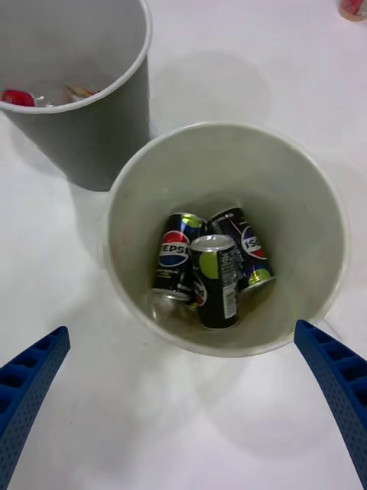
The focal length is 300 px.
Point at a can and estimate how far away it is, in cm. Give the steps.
Location: (215, 289)
Edge pixels: (194, 283), (236, 280)
Size in the image = √((236 − 194)² + (283 − 280)²) = 42 px
True size ≈ 4.7 cm
Distance from the camera = focal length × true size ÷ size in the image = 300 × 4.7 ÷ 42 = 33.6 cm
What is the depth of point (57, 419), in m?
0.412
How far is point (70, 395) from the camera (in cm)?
42.2
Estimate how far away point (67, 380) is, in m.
0.428
